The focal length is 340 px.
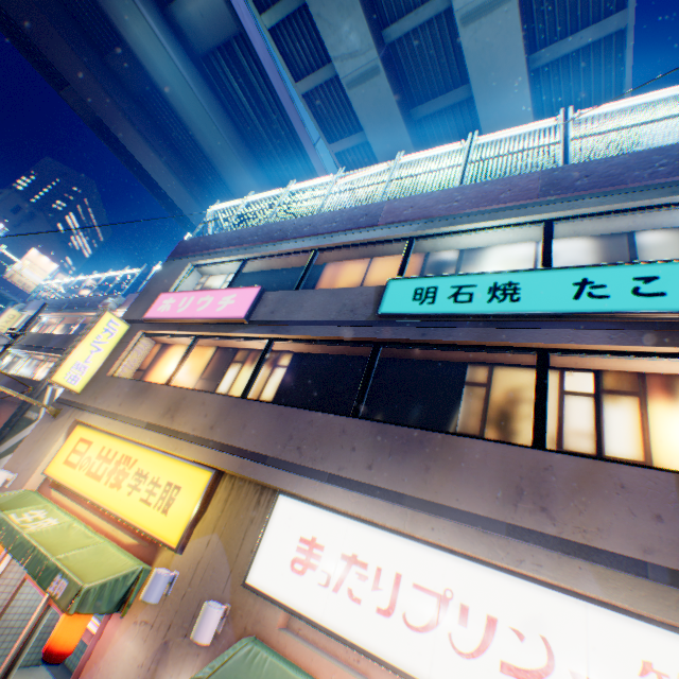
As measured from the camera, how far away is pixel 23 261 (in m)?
37.0

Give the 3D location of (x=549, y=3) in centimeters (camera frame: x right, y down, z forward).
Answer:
(820, -1314, 1328)

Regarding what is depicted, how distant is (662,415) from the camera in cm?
448

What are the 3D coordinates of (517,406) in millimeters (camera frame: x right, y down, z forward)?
(2777, 1053, 5305)

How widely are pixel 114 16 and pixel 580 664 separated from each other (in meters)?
29.4

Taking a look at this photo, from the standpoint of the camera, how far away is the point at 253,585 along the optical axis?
492 cm

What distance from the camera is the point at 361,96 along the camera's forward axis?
1661 centimetres

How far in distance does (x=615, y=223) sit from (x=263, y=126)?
75.4ft

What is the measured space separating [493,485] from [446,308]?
3.02 meters

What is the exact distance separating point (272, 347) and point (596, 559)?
6433 mm

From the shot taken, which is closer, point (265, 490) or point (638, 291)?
point (638, 291)

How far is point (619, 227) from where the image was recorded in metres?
6.28

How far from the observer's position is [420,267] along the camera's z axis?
800 centimetres

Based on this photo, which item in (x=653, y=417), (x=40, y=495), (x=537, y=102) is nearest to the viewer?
(x=653, y=417)

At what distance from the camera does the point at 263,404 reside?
264 inches

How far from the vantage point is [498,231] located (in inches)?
282

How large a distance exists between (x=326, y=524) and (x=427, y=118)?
20001 millimetres

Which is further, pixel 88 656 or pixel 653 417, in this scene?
pixel 88 656

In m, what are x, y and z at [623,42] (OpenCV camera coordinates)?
(11.33, -11.84, 13.55)

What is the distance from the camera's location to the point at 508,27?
42.5ft

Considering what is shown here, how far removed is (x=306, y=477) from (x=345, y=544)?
1.13 m

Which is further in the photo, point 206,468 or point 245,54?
point 245,54

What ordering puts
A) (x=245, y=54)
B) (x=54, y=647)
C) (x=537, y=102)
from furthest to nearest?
1. (x=245, y=54)
2. (x=537, y=102)
3. (x=54, y=647)
